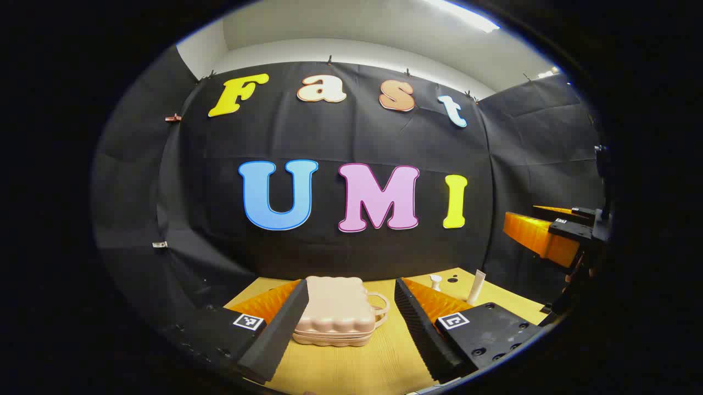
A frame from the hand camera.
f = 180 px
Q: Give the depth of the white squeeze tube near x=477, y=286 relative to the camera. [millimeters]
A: About 454 mm
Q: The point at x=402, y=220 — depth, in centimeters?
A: About 78.4 cm
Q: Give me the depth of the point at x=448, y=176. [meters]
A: About 0.829 m
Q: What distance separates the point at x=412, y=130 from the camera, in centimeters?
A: About 79.4 cm
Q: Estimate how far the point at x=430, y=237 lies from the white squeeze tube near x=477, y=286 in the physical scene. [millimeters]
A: About 399 mm
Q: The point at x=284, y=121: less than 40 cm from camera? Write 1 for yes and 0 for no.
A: 0
